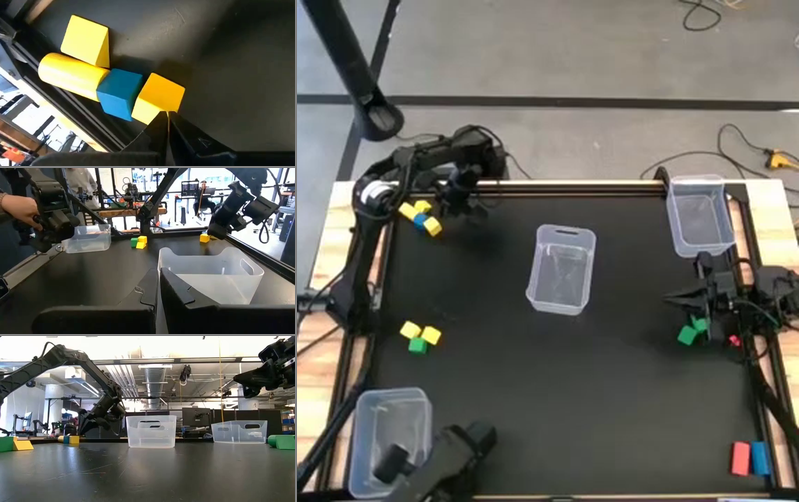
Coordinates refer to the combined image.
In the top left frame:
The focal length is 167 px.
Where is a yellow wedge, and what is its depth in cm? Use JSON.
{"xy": [86, 40], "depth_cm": 11.7}
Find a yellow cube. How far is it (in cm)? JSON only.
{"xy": [160, 95], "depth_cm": 11.7}
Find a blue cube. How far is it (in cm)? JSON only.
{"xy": [119, 93], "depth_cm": 12.4}
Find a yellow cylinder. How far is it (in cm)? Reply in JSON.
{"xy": [69, 76], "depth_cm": 13.3}
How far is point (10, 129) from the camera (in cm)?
96.9
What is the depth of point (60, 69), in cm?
13.4
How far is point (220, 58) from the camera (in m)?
0.099
